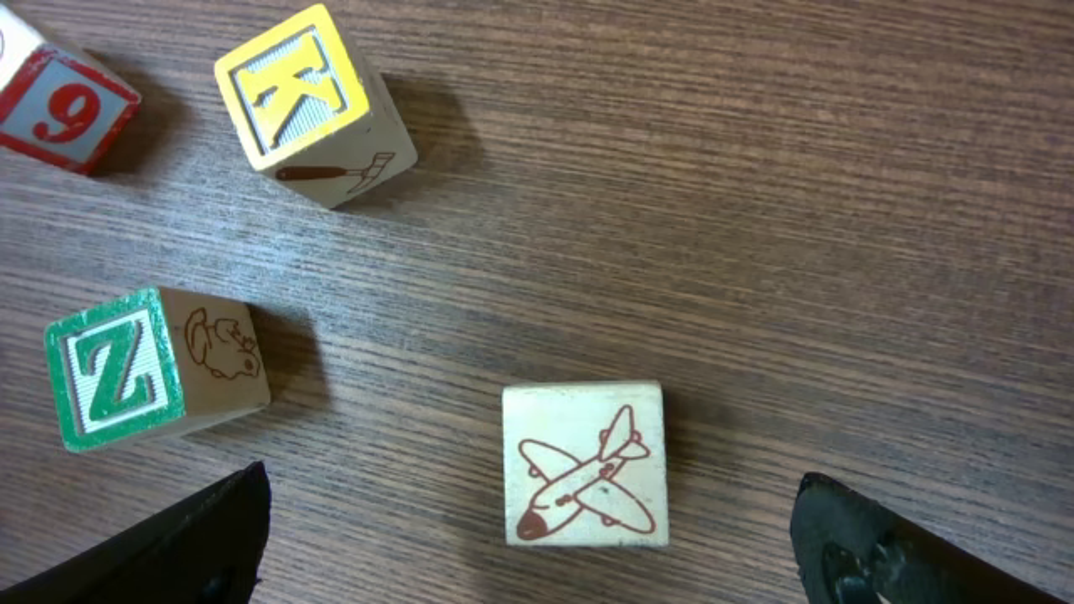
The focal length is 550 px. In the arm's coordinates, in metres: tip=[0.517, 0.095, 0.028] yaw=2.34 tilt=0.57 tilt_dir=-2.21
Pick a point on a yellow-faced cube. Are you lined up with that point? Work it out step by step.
Yellow-faced cube: at (311, 108)
Spot straight below the gripper: (534, 492)
Error right in the image ≈ -0.049 m
Error up in the image ≈ 0.077 m
Image right, in the arm's axes = (cos(yaw), sin(yaw)) = (cos(2.34), sin(2.34)) = (-0.696, 0.718)
Image up, in the arm's axes = (-sin(yaw), cos(yaw)) = (-0.718, -0.696)
Move = error right * image right + error up * image up = -0.049 * (-0.696, 0.718) + 0.077 * (-0.718, -0.696) = (-0.021, -0.089) m
Goal = tip + move = (0.517, 0.095) + (-0.021, -0.089) = (0.496, 0.006) m
Length of the move = sqrt((-0.021)^2 + (-0.089)^2) = 0.091 m
Lined up (within 0.02 m)? 0.091 >= 0.02, so no
